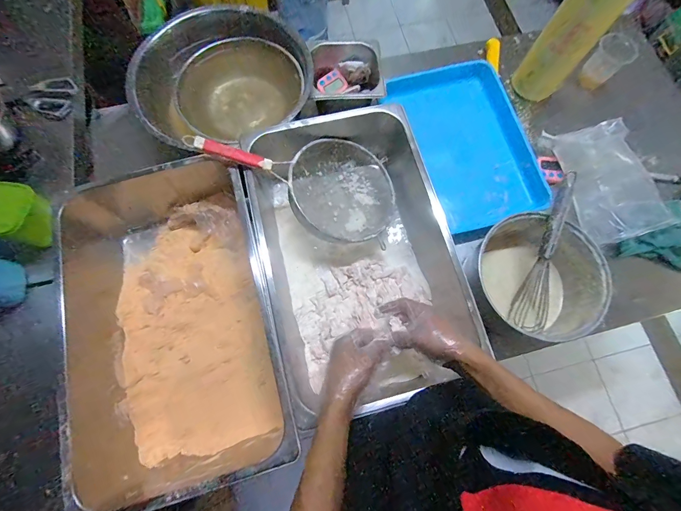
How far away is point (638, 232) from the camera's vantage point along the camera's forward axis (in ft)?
2.235

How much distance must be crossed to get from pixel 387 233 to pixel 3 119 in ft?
2.819

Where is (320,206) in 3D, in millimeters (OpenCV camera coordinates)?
(-45, -108, 698)

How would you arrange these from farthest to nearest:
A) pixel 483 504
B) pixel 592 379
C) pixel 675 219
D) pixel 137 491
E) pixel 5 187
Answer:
pixel 592 379 → pixel 675 219 → pixel 5 187 → pixel 137 491 → pixel 483 504

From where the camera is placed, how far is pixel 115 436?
20.47 inches

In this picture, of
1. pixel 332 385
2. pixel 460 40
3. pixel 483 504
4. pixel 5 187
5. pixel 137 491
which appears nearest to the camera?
pixel 483 504

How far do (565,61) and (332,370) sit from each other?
2.832 ft

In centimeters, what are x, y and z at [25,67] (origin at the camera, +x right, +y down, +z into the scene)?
(-70.4, -42.0, 71.2)

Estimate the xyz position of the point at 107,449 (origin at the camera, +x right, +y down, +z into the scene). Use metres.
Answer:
(-0.366, 0.304, 0.499)

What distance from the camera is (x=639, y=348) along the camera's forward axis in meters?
1.439

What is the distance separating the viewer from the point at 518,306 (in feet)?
2.096

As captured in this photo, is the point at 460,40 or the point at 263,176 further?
the point at 460,40

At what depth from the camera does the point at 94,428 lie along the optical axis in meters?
0.494

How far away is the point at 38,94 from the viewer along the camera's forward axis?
0.722 m

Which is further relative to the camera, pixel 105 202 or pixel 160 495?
pixel 105 202

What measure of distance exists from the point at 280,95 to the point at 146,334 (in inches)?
23.35

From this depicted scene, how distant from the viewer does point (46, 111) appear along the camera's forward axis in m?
0.727

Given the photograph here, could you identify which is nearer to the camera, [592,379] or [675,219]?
[675,219]

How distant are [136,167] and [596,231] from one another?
1.074 metres

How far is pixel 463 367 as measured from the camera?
43.7cm

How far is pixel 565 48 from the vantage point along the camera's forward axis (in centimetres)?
71.5

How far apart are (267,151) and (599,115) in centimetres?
89.4

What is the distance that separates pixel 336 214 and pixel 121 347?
49.3cm
